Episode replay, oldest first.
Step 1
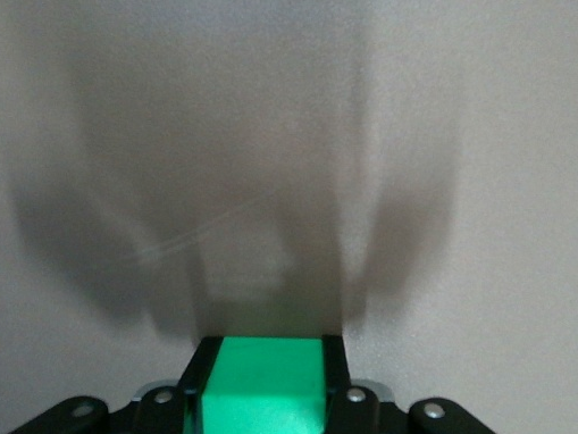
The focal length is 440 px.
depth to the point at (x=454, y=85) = 13.3 centimetres
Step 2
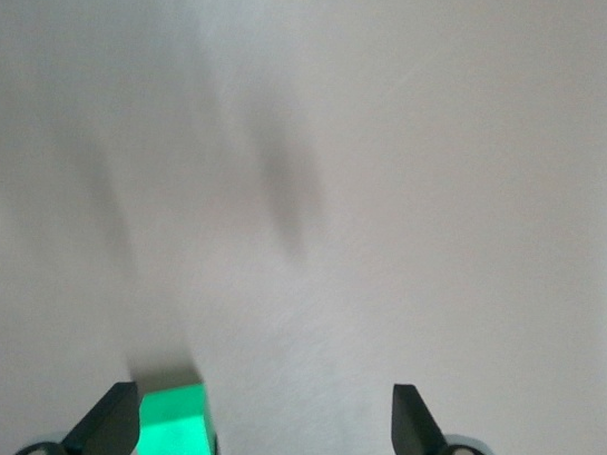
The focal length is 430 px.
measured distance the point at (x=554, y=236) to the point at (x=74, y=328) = 28.4 centimetres
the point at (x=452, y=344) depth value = 26.0 centimetres
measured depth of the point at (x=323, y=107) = 23.5 centimetres
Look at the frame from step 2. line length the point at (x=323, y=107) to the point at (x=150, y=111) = 9.0 centimetres
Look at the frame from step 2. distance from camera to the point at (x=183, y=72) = 22.2 centimetres
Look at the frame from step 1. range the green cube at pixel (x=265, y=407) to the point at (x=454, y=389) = 7.9 centimetres
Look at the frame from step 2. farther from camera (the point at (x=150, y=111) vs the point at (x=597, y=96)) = the point at (x=597, y=96)
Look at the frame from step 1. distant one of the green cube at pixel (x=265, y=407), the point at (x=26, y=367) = the point at (x=26, y=367)
